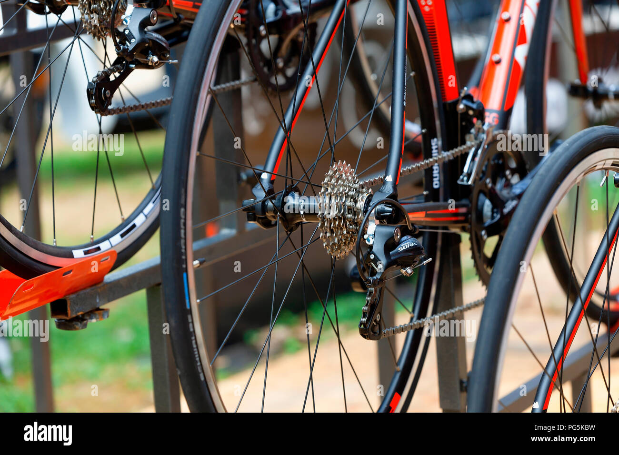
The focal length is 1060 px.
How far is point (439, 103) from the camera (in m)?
1.498
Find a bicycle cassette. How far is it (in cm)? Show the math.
Position in the image: (342, 209)
Edge pixels: (336, 257), (344, 161)
Size in the image = sqrt((344 - 336)^2 + (257 - 161)^2) = 96 px
Actual size ≈ 11.4 cm
Distance = focal length * actual size / size in the image = 1060 * 11.4 / 96 = 125.9 cm
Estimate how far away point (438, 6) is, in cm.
147.6
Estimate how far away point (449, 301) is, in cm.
154.4
